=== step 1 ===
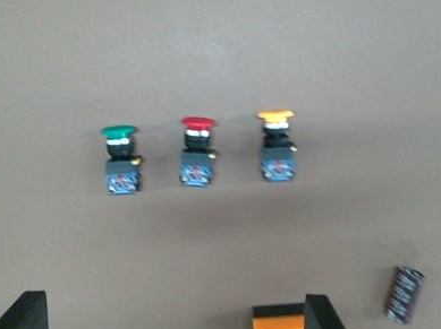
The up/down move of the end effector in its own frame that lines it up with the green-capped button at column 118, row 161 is 0.003 m up.
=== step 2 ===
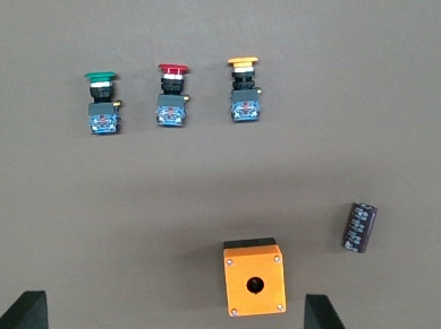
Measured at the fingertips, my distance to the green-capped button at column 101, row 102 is 0.431 m.
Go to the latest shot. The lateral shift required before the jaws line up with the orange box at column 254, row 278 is 0.071 m to the right.
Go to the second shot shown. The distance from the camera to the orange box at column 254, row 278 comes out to 0.548 m.
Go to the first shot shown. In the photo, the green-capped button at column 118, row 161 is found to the left of the gripper.
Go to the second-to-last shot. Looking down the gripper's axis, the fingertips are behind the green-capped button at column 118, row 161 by 0.345 m.
